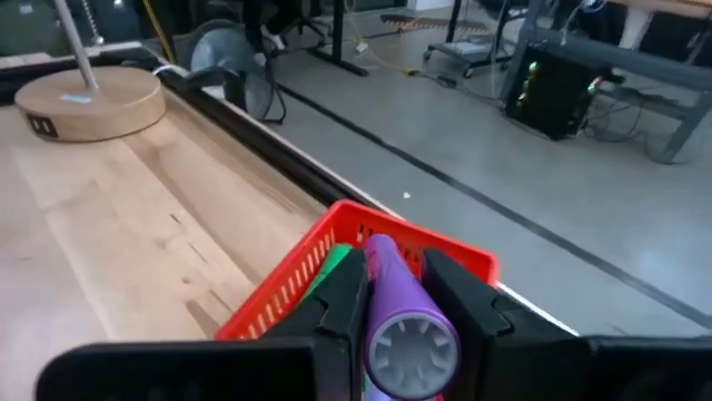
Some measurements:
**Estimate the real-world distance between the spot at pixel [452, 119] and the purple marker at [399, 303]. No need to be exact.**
2550 mm

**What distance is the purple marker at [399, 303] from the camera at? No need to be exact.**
72 mm

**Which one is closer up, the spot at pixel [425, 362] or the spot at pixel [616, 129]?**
The spot at pixel [425, 362]

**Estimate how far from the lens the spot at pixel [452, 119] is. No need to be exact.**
2484 mm

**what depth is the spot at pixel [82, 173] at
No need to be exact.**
341 mm

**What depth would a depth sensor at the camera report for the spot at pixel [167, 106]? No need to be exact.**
460 mm

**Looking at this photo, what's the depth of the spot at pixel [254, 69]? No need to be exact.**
2126 mm

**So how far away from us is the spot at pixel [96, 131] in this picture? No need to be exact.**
378 mm

